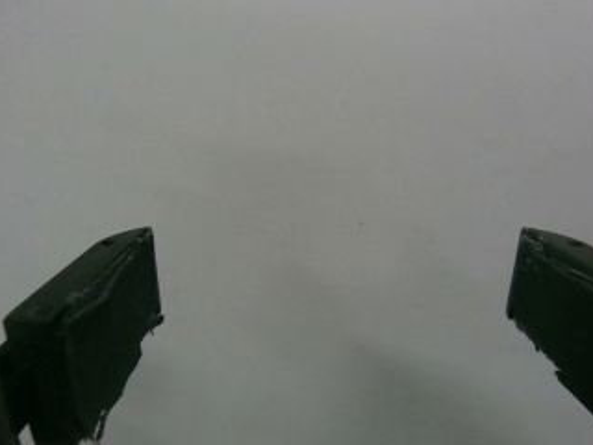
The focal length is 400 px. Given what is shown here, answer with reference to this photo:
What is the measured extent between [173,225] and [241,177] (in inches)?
1.36

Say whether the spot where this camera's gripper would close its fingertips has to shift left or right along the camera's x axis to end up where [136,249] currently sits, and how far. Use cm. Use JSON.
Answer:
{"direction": "left", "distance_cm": 4.2}

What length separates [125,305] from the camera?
78mm

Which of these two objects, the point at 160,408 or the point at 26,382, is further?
the point at 160,408

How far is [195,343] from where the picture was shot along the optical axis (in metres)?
0.13

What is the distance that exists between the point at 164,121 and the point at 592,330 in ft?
0.57

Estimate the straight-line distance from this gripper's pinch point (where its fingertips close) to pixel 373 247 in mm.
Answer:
46

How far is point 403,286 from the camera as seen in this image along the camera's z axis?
0.15 metres

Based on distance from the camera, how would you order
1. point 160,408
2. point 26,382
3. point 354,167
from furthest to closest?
point 354,167 → point 160,408 → point 26,382

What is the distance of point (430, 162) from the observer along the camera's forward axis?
0.18 meters

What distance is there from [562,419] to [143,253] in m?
0.14

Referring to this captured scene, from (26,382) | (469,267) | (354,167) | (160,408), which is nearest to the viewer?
(26,382)

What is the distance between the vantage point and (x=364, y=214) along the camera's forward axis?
0.530ft

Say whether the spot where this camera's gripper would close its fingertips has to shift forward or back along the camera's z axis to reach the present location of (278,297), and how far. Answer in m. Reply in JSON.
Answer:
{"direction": "forward", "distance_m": 0.029}

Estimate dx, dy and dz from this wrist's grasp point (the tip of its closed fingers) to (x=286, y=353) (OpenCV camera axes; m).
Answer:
(-0.012, 0.036, 0.019)

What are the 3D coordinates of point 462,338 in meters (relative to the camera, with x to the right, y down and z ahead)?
(0.057, 0.040, 0.137)

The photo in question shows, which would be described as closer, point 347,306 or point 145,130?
point 347,306

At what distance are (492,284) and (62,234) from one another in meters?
0.16

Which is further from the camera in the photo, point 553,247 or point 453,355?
point 453,355

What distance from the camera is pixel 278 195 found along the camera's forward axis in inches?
6.48

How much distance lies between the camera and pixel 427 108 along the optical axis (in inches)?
7.69

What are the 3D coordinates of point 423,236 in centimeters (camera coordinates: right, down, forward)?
(5.0, 0.5, 15.7)

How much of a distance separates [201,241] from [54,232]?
0.06 meters

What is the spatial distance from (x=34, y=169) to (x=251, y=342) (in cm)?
11.7

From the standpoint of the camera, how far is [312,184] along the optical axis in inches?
6.62

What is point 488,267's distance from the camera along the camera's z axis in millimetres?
152

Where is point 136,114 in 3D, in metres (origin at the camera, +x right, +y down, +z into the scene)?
(-0.074, -0.050, 0.186)
